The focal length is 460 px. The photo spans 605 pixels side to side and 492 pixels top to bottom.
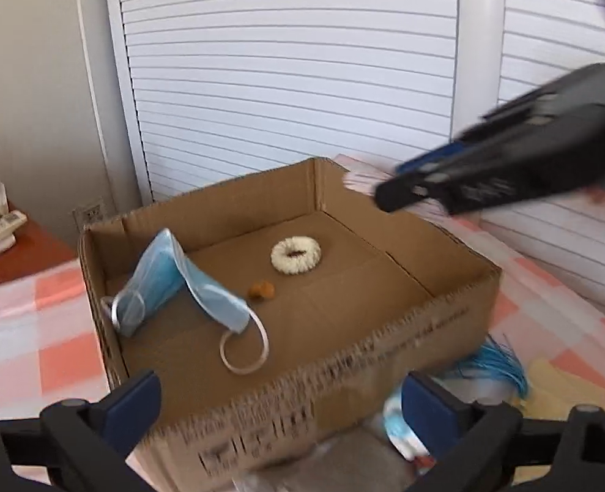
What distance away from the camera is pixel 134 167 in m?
0.983

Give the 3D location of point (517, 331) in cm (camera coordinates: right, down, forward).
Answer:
(17.1, 6.6, 32.9)

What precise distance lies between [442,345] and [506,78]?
11.60 inches

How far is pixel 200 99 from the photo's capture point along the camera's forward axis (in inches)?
29.51

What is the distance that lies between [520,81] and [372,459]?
37.7 cm

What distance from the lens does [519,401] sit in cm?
26.9

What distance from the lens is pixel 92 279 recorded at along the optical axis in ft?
1.009

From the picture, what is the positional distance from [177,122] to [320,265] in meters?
0.551

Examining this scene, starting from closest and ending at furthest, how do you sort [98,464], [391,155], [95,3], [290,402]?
[98,464] < [290,402] < [391,155] < [95,3]

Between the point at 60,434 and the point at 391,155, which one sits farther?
the point at 391,155

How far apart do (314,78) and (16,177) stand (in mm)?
634

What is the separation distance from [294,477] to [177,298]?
0.628ft

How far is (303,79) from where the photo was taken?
59.7 cm

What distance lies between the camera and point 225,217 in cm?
42.6

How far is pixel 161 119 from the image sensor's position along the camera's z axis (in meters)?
0.846

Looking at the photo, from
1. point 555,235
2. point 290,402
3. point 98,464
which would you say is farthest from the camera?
point 555,235

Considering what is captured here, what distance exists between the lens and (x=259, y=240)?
0.433 m

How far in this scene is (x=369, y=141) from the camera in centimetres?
57.6

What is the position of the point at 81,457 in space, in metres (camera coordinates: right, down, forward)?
(-0.038, 0.036, 0.066)

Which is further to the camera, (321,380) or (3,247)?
(3,247)

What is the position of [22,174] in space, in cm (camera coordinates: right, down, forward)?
(-56.8, -15.2, 80.1)

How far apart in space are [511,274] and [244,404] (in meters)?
0.291

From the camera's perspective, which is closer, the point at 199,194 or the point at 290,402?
the point at 290,402
